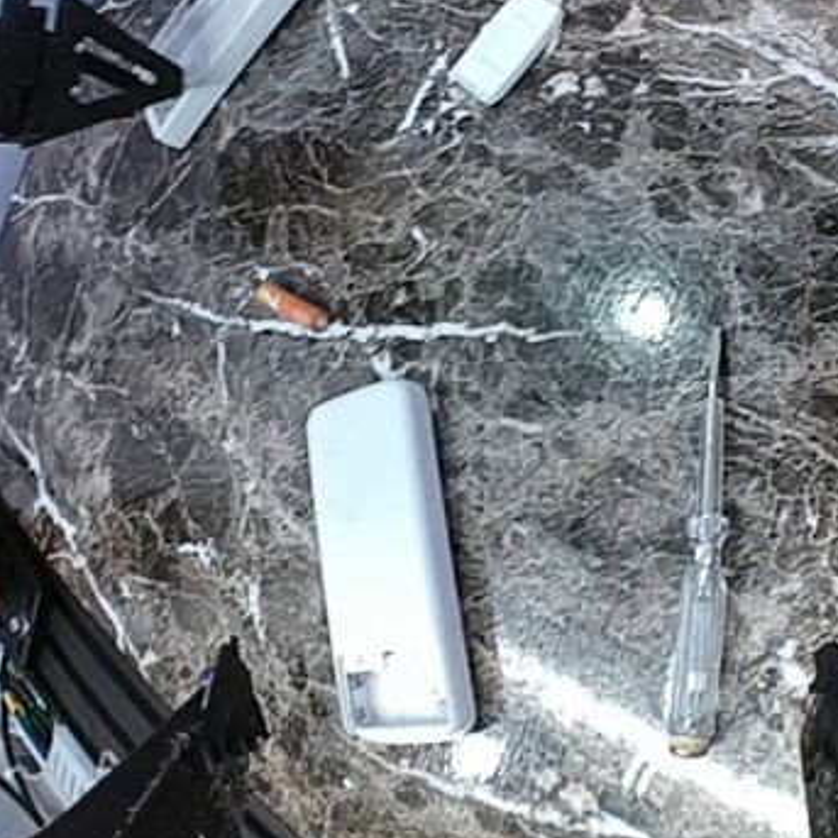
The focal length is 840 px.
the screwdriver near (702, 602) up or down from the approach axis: Down
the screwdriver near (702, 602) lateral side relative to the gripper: Right
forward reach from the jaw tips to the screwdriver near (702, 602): 11.1 cm
